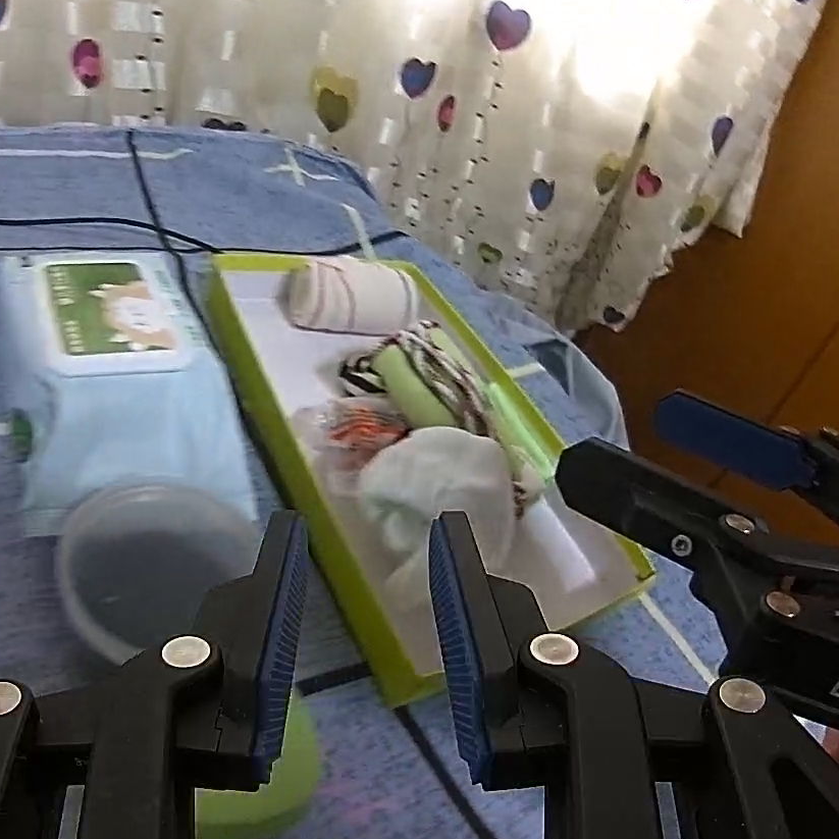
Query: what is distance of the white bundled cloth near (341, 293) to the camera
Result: About 0.383 m
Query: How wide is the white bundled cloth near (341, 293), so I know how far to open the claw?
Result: About 0.047 m
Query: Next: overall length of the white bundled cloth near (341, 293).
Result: About 0.088 m
